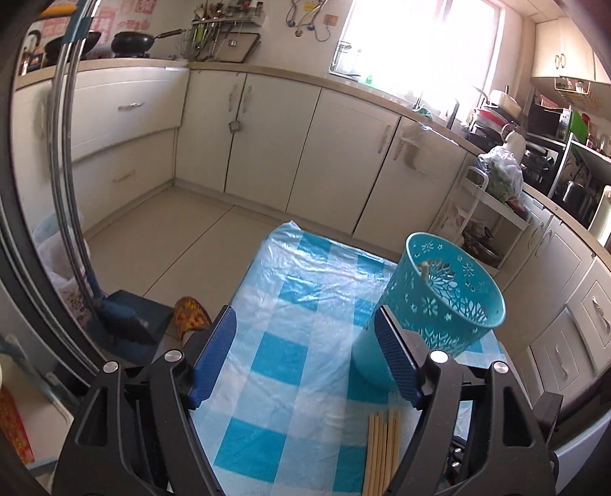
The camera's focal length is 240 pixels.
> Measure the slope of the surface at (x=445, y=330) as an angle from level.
85 deg.
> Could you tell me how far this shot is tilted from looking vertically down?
54 deg.
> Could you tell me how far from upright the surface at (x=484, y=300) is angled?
4 deg.
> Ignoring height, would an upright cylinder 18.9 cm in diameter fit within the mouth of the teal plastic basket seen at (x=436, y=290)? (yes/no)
No.
